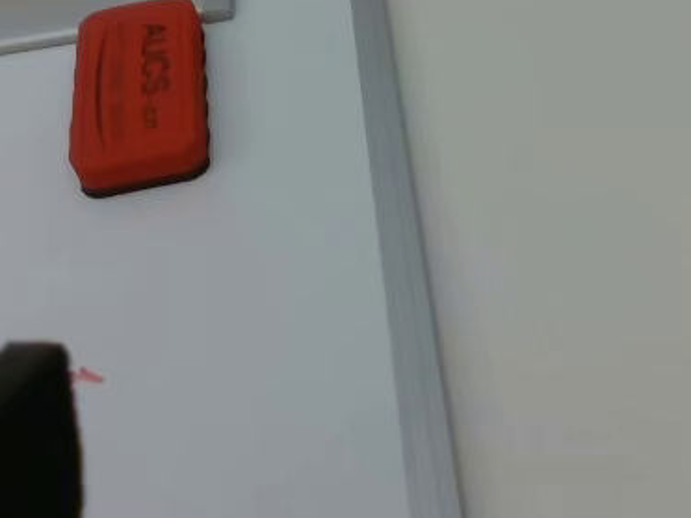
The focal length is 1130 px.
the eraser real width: 5.9 cm
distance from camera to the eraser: 50.9 cm
